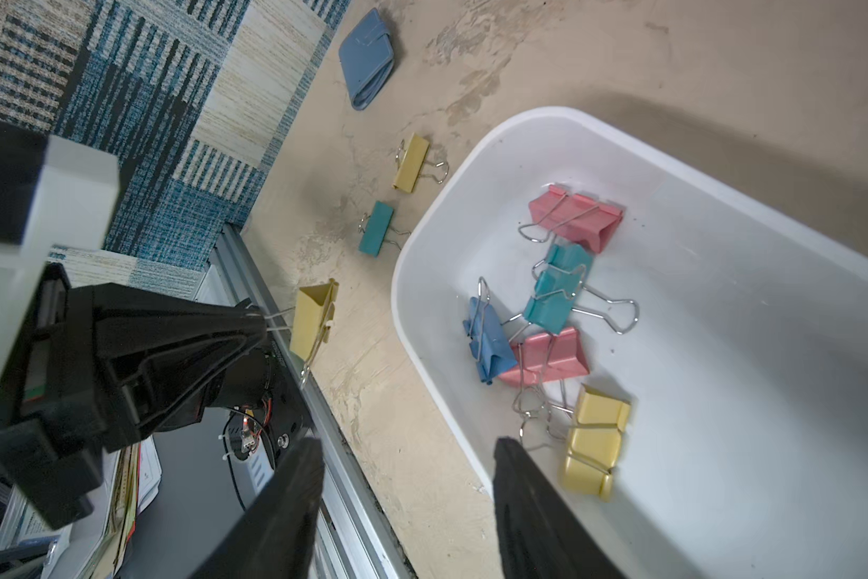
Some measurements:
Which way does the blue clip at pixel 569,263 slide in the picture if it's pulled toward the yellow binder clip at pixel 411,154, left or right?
left

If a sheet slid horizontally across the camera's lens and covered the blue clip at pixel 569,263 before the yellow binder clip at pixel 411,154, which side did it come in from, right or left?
right

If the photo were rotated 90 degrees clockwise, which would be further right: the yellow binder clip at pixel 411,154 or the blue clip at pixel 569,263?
the yellow binder clip

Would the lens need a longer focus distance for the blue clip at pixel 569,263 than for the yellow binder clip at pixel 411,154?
no

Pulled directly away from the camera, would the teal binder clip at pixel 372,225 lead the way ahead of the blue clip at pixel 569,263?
yes

